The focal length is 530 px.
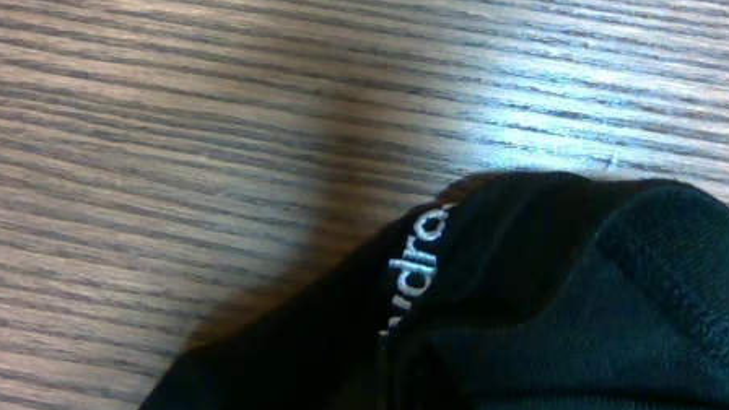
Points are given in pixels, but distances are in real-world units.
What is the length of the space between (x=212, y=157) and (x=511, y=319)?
0.231ft

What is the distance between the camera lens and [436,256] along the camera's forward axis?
10.7cm

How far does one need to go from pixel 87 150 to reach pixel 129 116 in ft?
0.04

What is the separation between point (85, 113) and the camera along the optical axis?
0.11 m

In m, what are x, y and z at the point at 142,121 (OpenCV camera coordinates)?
(-0.046, -0.018, 0.113)

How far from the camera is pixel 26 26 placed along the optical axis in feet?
0.37

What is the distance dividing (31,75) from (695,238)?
0.14 meters

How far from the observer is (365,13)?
10.7 centimetres

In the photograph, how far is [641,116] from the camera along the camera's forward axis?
10.5cm

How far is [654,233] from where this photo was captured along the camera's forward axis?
0.331 feet

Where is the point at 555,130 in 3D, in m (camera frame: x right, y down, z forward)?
(0.040, -0.015, 0.106)

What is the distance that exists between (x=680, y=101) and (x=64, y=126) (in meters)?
0.13

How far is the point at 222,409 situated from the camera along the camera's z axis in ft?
0.36

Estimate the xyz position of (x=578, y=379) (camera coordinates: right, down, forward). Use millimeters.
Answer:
(44, 36, 107)

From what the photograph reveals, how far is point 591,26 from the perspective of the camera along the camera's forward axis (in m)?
0.10

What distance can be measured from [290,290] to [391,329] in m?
0.02

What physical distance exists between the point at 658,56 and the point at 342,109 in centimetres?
6.6

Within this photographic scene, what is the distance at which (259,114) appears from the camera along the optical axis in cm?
11.1
